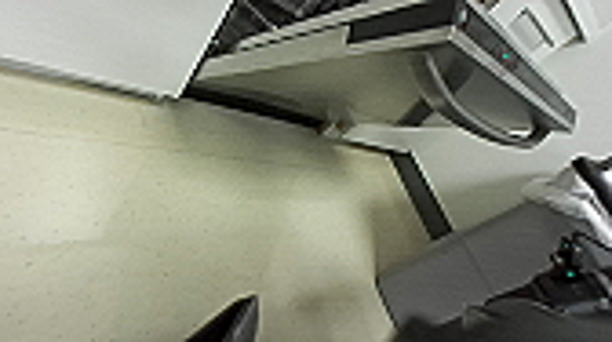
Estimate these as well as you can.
camera depth of the pale speckled floor near 132,198: 31 in
the point at 100,325 range from camera: 25 in
range the point at 249,165 to the pale speckled floor near 132,198: 15 in
further back: the point at 85,234 or the point at 249,165: The point at 249,165
more remote of the point at 224,296 and the point at 548,27: The point at 548,27
distance between the point at 548,27 and the point at 81,136: 58 in
the point at 173,238 distance from viewpoint: 32 in
Distance (the point at 100,325, the point at 85,234): 7 in
